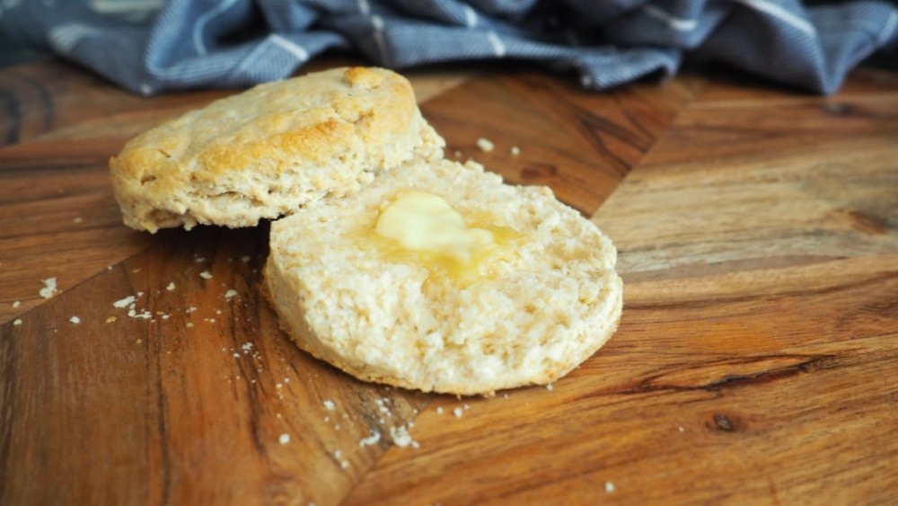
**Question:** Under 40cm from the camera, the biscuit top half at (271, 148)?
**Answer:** yes

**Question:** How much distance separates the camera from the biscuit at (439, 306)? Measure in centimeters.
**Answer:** The z-distance from the camera to the biscuit at (439, 306) is 22.9cm.

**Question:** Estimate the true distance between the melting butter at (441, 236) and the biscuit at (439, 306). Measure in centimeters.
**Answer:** The direct distance between the melting butter at (441, 236) and the biscuit at (439, 306) works out to 1.6cm.

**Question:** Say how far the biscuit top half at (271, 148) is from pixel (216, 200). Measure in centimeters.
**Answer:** The real-world distance between the biscuit top half at (271, 148) and pixel (216, 200) is approximately 1.6cm.

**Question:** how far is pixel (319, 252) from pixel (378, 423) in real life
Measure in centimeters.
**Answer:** The real-world distance between pixel (378, 423) and pixel (319, 252) is approximately 3.7cm.

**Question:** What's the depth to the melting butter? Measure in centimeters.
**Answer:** The distance between the lens and the melting butter is 23.9cm.

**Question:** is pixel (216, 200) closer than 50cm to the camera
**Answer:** yes

